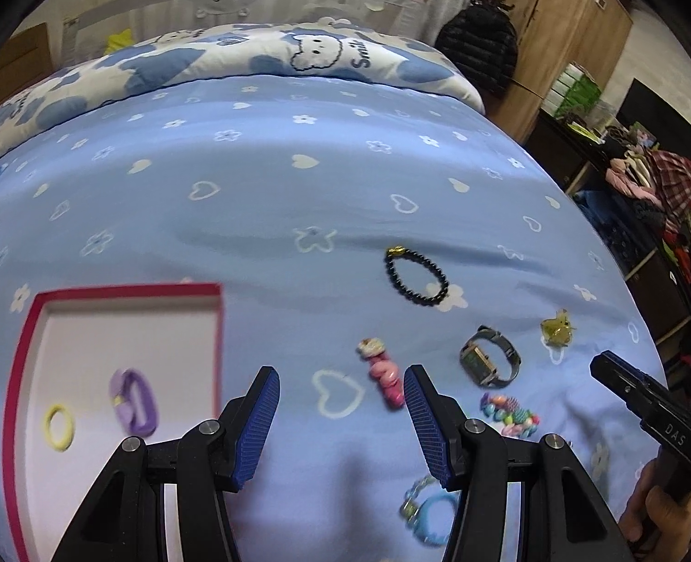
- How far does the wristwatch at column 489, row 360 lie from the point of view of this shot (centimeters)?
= 21.8
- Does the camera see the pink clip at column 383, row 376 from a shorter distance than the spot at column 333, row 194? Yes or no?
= Yes
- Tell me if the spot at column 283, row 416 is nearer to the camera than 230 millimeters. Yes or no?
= Yes
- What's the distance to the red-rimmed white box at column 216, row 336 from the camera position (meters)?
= 0.187
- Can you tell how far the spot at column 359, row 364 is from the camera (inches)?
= 7.8
